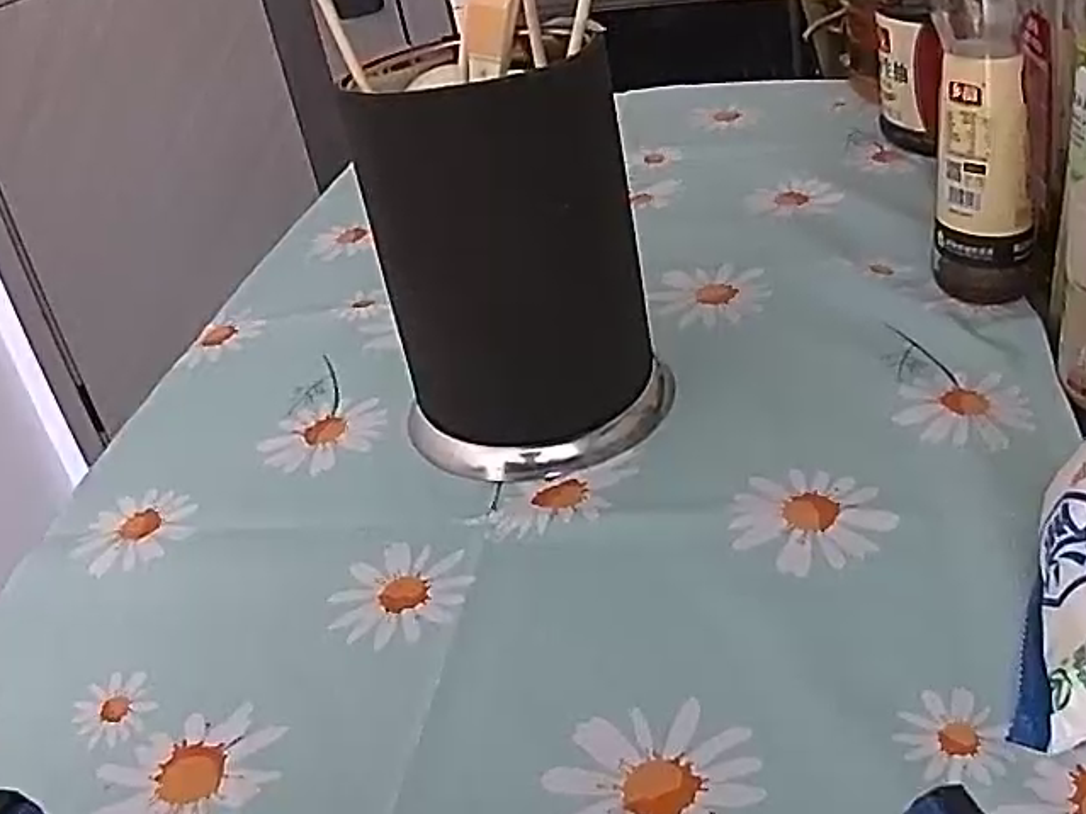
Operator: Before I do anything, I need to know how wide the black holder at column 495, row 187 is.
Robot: 3.9 in.
